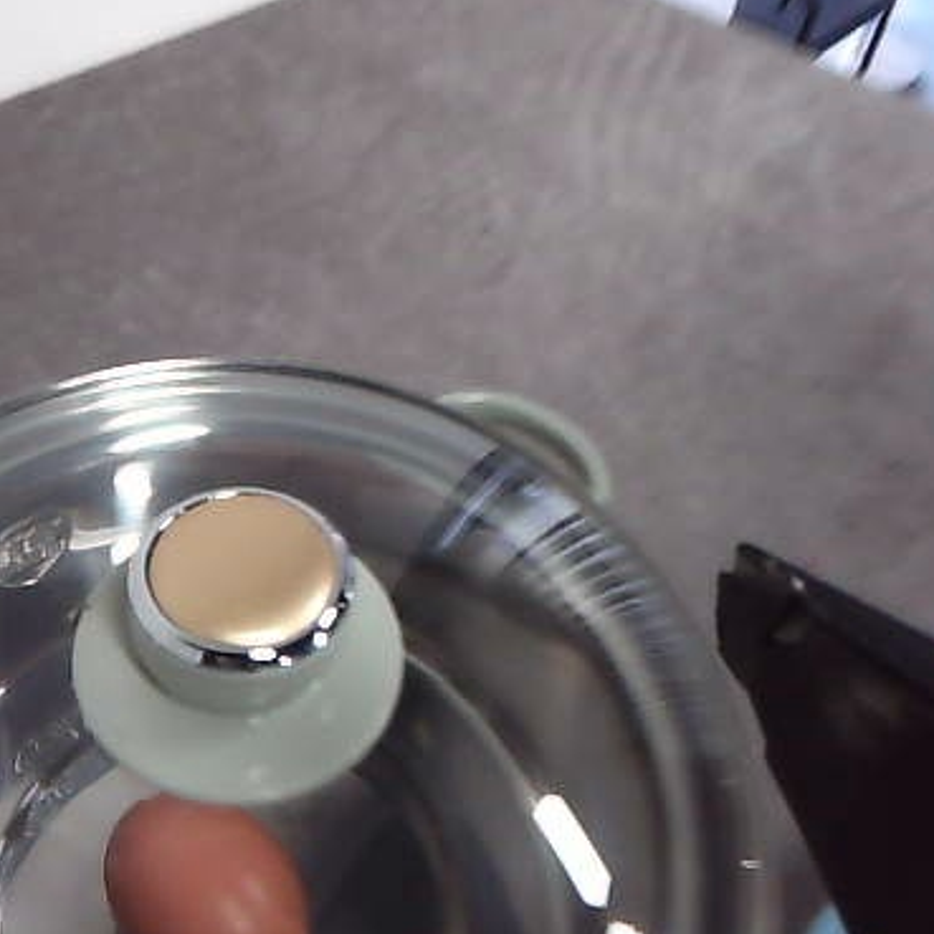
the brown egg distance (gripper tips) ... 194 millimeters
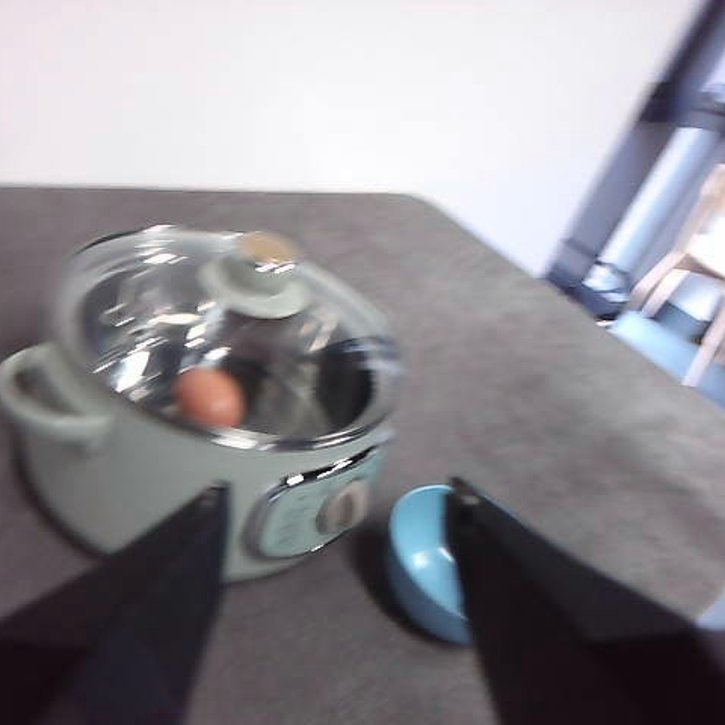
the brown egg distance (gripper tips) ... 349 millimeters
